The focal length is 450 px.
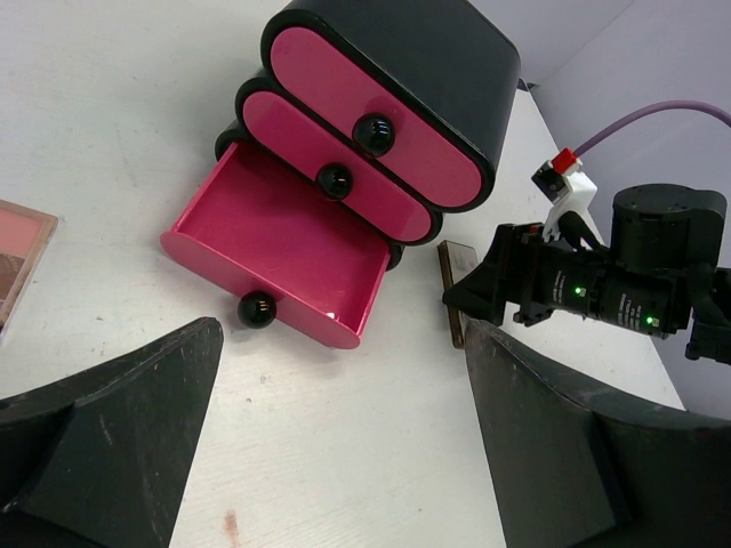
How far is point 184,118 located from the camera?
1.379ft

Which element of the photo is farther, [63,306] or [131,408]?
[63,306]

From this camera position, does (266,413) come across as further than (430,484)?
No

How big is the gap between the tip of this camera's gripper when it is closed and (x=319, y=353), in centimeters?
25.1

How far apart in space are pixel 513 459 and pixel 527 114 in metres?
0.831

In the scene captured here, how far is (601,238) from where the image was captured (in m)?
0.820

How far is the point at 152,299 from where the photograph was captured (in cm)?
33.8

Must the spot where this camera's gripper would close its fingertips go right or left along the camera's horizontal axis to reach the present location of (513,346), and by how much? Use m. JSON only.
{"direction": "right", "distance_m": 0.045}

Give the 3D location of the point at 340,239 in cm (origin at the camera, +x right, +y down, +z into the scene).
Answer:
(-1.6, -3.9, 44.1)

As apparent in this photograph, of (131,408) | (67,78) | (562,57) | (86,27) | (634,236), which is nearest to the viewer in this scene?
(131,408)

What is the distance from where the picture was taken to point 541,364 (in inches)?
3.96

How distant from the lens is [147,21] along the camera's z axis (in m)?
0.445

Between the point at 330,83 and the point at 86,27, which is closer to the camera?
the point at 330,83

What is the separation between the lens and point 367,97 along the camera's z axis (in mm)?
304

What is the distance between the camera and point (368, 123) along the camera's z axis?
302mm

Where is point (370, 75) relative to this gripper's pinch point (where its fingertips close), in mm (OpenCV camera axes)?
(14, -150, 143)

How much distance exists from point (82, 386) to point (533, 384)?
0.091 m

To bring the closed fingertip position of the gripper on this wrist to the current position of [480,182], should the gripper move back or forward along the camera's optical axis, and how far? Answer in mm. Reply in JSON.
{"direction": "forward", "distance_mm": 177}

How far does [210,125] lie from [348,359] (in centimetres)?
26.1

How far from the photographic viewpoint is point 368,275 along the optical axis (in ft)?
1.388

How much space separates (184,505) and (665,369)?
2.544ft

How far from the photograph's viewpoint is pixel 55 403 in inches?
3.04

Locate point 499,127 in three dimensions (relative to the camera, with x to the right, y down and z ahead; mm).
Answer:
(109, -116, 342)

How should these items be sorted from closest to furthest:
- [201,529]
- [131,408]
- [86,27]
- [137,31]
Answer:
[131,408] → [201,529] → [86,27] → [137,31]

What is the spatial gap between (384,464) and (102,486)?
33.0cm

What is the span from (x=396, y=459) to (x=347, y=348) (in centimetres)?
10.6

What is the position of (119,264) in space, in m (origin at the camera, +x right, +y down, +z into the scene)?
(-0.179, -0.011, 0.336)
